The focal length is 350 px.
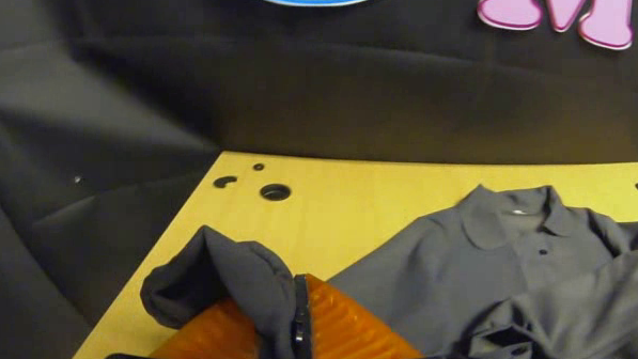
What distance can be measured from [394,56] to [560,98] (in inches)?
13.81

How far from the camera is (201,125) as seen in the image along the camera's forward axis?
63.1cm

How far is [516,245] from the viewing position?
461 millimetres

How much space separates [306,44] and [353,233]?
0.332 metres

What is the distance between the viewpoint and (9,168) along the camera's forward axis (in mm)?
459

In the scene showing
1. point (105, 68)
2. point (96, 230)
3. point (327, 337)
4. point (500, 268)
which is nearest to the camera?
point (327, 337)

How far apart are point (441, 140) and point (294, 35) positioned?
1.165ft

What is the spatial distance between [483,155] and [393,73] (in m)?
0.296

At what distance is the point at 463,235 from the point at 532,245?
0.123m

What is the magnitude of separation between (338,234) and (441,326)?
0.226 meters

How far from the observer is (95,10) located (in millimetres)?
410

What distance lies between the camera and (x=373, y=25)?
44.8 cm

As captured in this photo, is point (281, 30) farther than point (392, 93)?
No

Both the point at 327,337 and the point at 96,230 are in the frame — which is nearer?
the point at 327,337

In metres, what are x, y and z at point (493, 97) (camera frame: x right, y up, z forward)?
(0.311, 0.150, 0.533)

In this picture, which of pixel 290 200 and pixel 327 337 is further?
pixel 290 200

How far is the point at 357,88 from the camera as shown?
1.770 feet

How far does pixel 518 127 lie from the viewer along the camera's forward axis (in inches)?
22.82

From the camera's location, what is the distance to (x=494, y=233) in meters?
0.486

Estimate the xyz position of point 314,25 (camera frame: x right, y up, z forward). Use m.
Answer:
(-0.003, 0.253, 0.450)

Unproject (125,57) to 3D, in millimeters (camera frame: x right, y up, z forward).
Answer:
(-332, 229, 483)

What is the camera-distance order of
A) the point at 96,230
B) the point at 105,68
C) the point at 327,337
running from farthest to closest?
the point at 96,230
the point at 105,68
the point at 327,337

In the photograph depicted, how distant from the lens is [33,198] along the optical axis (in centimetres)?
51.3
